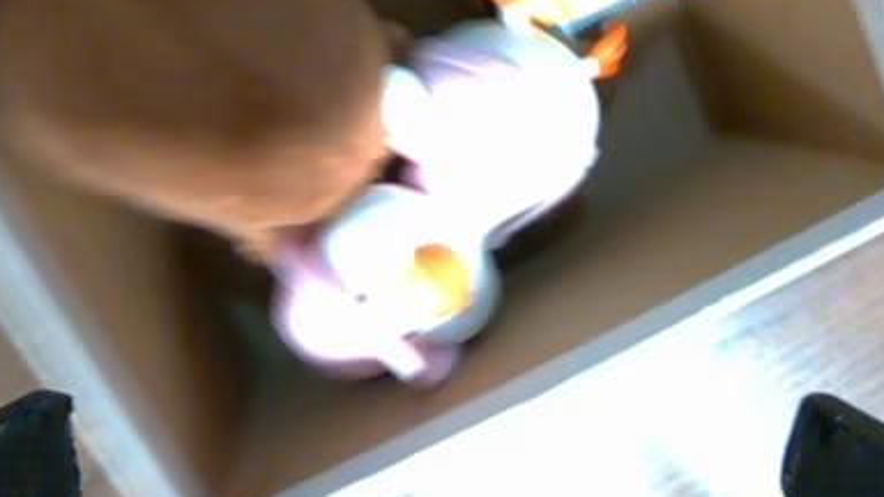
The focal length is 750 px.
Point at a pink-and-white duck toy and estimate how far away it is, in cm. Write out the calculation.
Position in the image: (385, 293)
Edges: (338, 374), (540, 33)
Size in pixels = √((540 − 338)² + (374 − 33)²) = 396 px
Actual size ≈ 10.2 cm
Depth = focal length × actual size / size in pixels = 750 × 10.2 / 396 = 19.3 cm
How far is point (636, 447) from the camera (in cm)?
28.0
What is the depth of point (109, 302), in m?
0.171
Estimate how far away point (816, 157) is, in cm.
19.9
